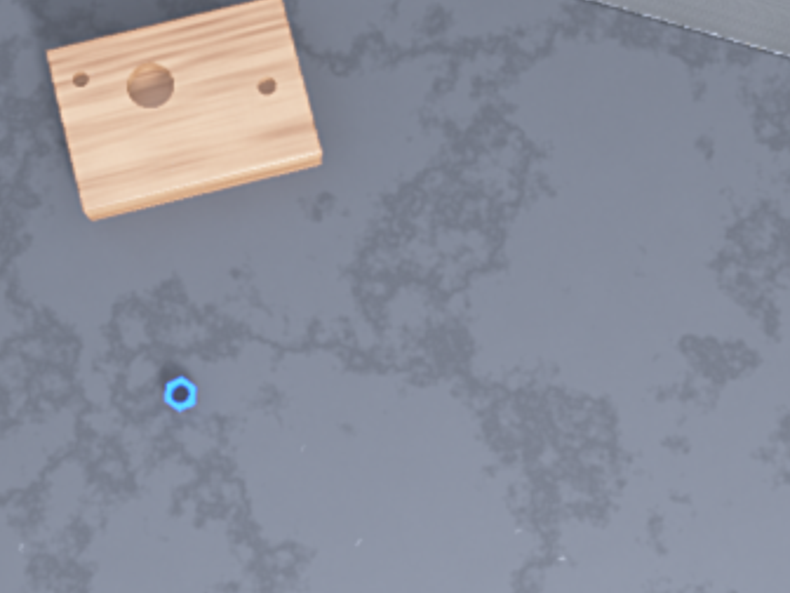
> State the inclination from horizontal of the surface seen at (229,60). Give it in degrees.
0 deg
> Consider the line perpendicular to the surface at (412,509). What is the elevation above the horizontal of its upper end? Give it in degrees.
90 deg
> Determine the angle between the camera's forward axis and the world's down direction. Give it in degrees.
9 deg
